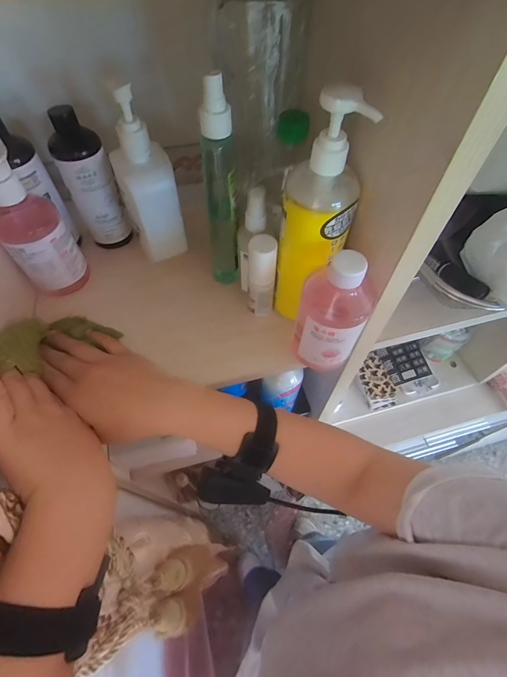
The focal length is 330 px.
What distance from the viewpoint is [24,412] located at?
0.264 metres

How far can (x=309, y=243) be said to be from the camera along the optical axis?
30.2 cm

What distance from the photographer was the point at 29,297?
1.310ft

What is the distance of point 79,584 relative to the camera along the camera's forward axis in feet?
0.701

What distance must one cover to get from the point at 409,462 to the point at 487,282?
0.195 metres

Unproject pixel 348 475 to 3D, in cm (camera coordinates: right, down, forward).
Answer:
(9.4, 13.6, 33.2)

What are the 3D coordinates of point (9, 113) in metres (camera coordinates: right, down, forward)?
(-0.300, -0.276, 0.411)

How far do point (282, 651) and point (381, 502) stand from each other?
172mm

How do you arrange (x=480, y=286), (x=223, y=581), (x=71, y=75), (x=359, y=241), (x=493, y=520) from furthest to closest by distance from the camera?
(x=223, y=581) → (x=71, y=75) → (x=480, y=286) → (x=359, y=241) → (x=493, y=520)

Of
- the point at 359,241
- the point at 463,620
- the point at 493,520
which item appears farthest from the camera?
the point at 359,241

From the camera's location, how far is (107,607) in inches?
13.67

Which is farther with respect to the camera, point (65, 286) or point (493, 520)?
point (65, 286)

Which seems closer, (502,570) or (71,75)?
(502,570)

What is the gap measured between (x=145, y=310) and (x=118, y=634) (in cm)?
36.2

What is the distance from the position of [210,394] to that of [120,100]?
29.2 centimetres

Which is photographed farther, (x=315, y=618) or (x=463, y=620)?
(x=315, y=618)

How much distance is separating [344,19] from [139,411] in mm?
347

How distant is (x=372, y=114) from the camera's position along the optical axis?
0.211 m

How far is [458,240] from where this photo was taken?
1.137 feet

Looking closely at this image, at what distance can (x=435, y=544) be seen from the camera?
25.8 centimetres

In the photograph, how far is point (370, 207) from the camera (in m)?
0.276

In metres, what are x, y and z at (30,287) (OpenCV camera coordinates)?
(-0.268, -0.061, 0.401)

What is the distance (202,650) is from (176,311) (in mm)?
1210
